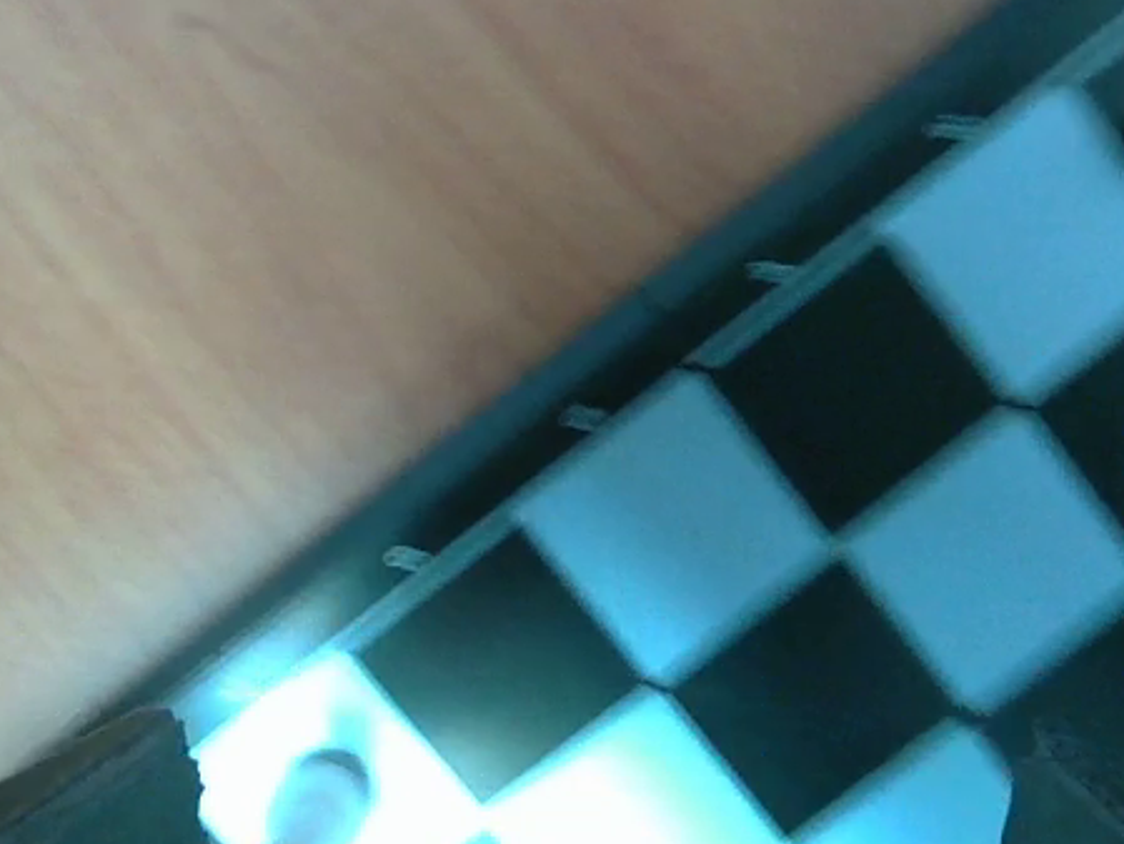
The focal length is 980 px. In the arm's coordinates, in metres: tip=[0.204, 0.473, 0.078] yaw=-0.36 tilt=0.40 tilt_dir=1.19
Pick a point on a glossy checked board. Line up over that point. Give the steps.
Glossy checked board: at (1005, 434)
Going straight down, the gripper lands at: (611, 656)
Offset right in the image ~ 0.055 m
Offset up in the image ~ 0.032 m
Image right, in the arm's axes = (cos(yaw), sin(yaw)) = (cos(-0.36), sin(-0.36)) = (0.936, -0.352)
Image up, in the arm's axes = (-sin(yaw), cos(yaw)) = (0.352, 0.936)
Move = offset right * image right + offset up * image up = 0.055 * (0.936, -0.352) + 0.032 * (0.352, 0.936) = (0.063, 0.011) m
New position = tip + move = (0.204, 0.473) + (0.063, 0.011) = (0.267, 0.484) m
Length of the move = sqrt(0.063**2 + 0.011**2) = 0.064 m
Lined up before the move (within 0.02 m)? 0.064 >= 0.02, so no
